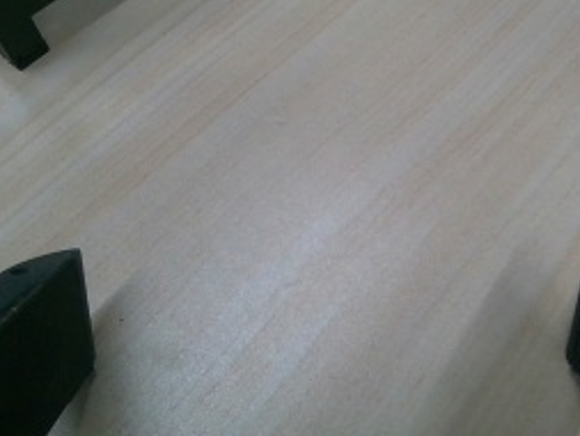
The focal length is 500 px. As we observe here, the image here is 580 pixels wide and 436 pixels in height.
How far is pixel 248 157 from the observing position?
0.497 ft

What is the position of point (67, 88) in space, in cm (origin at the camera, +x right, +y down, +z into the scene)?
(-7.4, -4.3, 16.5)

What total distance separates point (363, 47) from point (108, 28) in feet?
0.299

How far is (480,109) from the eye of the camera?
0.163m

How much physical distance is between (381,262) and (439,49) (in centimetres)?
8.6

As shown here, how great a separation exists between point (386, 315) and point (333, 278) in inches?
0.66

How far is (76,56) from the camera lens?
173 mm

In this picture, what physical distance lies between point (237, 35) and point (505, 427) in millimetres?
147

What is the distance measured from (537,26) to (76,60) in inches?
6.45

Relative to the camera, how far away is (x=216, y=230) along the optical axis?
0.456 feet

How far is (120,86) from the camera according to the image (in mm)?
166

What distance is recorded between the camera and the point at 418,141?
15.6 cm

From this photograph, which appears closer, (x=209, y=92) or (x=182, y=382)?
(x=182, y=382)

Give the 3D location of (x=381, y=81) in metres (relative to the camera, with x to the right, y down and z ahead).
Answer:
(0.030, -0.045, 0.168)

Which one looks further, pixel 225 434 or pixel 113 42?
pixel 113 42

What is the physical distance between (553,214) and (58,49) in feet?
0.558

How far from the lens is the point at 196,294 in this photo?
0.130 m

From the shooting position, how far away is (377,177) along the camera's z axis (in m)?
0.149

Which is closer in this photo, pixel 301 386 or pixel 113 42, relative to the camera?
pixel 301 386

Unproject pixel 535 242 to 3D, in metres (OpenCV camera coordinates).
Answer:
(0.068, 0.007, 0.139)

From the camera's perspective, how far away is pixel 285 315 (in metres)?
0.127
